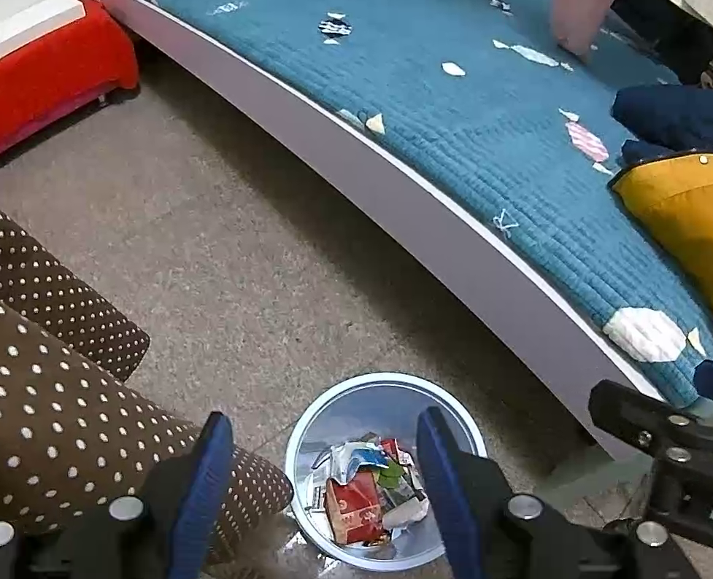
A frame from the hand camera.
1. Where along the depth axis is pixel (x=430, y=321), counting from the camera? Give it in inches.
36.2
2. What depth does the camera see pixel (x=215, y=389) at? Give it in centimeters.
78.9
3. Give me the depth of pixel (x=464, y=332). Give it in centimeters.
91.7
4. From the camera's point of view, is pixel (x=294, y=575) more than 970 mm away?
No
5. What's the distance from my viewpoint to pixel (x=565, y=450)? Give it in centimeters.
79.2
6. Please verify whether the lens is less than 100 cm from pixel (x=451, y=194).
Yes
